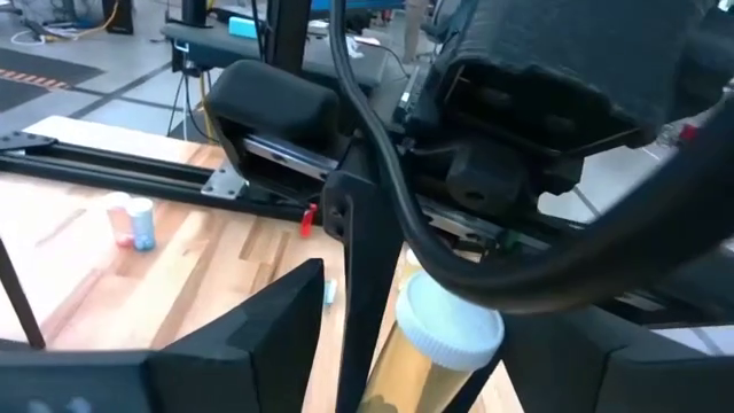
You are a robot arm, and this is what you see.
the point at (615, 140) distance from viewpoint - 3 inches.
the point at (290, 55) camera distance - 17 inches.
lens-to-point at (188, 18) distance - 31 inches.
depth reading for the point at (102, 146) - 23 inches.
